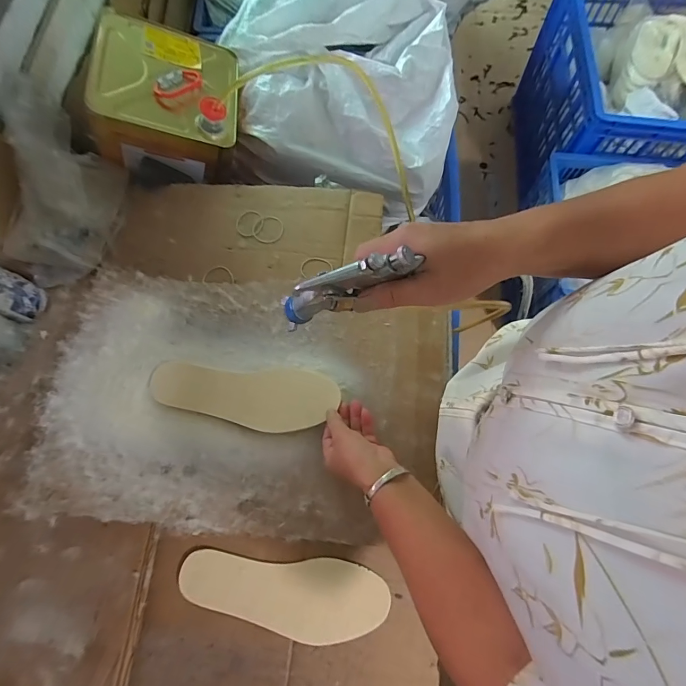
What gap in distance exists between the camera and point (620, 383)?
0.743 feet

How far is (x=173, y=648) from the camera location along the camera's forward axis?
0.471 metres

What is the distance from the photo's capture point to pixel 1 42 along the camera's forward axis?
641 mm

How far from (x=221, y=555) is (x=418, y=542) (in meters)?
0.286

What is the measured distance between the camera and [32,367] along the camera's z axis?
2.015 ft

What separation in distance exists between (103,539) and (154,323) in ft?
0.993

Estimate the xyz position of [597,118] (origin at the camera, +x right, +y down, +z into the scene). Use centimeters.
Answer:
(67.8, -59.9, 102.6)

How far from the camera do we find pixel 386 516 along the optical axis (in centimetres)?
38.5

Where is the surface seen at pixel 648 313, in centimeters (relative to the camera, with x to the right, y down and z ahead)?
(17.8, -1.8, 22.4)

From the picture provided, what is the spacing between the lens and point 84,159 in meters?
0.706

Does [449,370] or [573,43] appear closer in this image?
[449,370]

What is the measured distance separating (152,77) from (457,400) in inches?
29.48

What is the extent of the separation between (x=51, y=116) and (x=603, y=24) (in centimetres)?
175.9

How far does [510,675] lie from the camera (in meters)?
0.273

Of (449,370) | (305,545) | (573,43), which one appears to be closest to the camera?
(305,545)

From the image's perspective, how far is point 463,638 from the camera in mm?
298

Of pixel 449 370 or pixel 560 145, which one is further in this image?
pixel 560 145

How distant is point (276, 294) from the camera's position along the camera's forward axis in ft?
1.960

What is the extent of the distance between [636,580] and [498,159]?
1720 mm

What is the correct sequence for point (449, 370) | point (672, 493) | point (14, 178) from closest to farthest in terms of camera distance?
point (672, 493) < point (449, 370) < point (14, 178)

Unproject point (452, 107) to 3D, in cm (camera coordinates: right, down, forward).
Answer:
(19.5, -42.0, 68.6)

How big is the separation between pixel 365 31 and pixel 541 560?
0.876 metres

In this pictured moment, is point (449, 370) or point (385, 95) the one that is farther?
point (385, 95)
